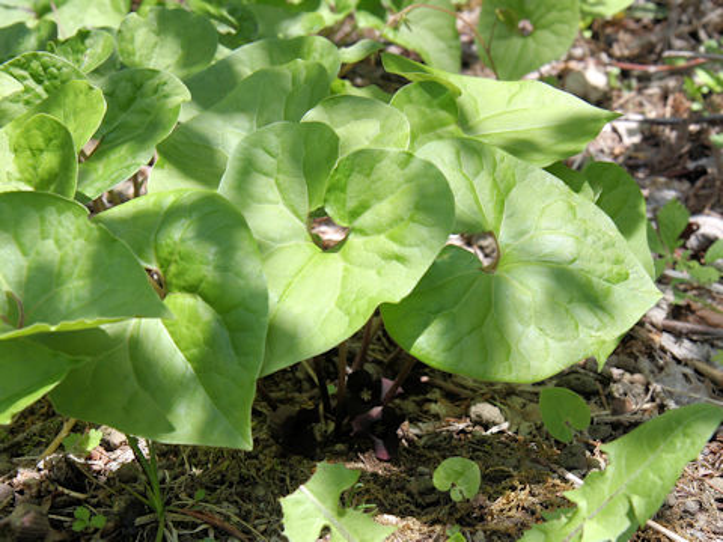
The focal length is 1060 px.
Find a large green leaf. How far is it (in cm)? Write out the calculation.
Pixel: (527, 280)
Edge pixels: (419, 154), (627, 328)
Size in pixels = √((627 - 419)² + (328 - 154)²) = 271 px
Physical size ≈ 9.8 cm
Depth = focal length × physical size / size in pixels = 1060 × 9.8 / 271 = 38.3 cm
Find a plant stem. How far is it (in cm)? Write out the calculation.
Pixel: (365, 344)
Edge pixels: (356, 369), (374, 318)
Size in pixels = √((374 - 356)² + (369 - 318)²) = 54 px
Physical size ≈ 2.2 cm
Depth = focal length × physical size / size in pixels = 1060 × 2.2 / 54 = 43.2 cm
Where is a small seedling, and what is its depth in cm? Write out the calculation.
Pixel: (564, 413)
Edge pixels: (546, 389), (577, 429)
Size in pixels = √((577 - 546)² + (429 - 389)²) = 51 px
Physical size ≈ 2.0 cm
Depth = focal length × physical size / size in pixels = 1060 × 2.0 / 51 = 41.6 cm
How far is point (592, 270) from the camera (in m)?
0.386
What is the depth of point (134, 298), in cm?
33.2
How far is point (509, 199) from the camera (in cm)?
40.1
